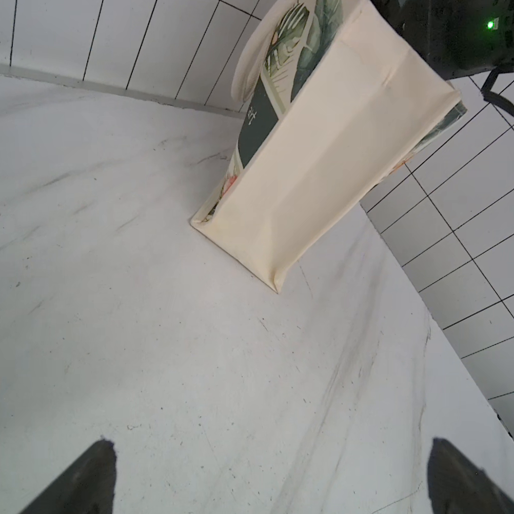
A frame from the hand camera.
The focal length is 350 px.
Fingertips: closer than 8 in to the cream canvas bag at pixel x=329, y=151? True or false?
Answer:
False
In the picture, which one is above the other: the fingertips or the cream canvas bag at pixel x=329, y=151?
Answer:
The cream canvas bag at pixel x=329, y=151
